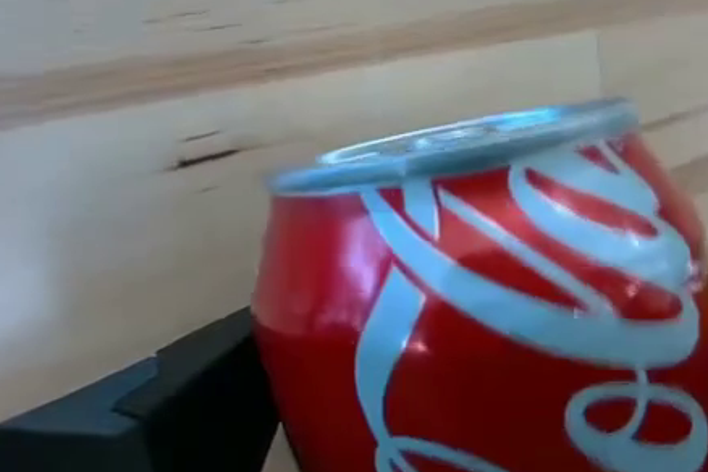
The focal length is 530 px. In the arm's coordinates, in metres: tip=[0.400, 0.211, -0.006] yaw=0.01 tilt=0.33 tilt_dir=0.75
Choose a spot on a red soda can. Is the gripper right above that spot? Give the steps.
Red soda can: pixel (479, 333)
Going straight down, the gripper lands at: (483, 317)
Error right in the picture ≈ -0.016 m
Error up in the picture ≈ 0.013 m (measured parallel to the ground, though from here the point appears below the landing spot)
Picture right, in the arm's axes = (cos(yaw), sin(yaw)) = (cos(0.01), sin(0.01)) = (1.000, 0.010)
Picture up, in the arm's axes = (-sin(yaw), cos(yaw)) = (-0.010, 1.000)
Move = error right × picture right + error up × picture up = -0.016 × (1.000, 0.010) + 0.013 × (-0.010, 1.000) = (-0.016, 0.013) m
Target = tip + move = (0.400, 0.211) + (-0.016, 0.013) = (0.384, 0.224) m
Length of the move = √((-0.016)² + 0.013²) = 0.021 m
Lined up (within 0.02 m)? 0.021 ≥ 0.02, so no
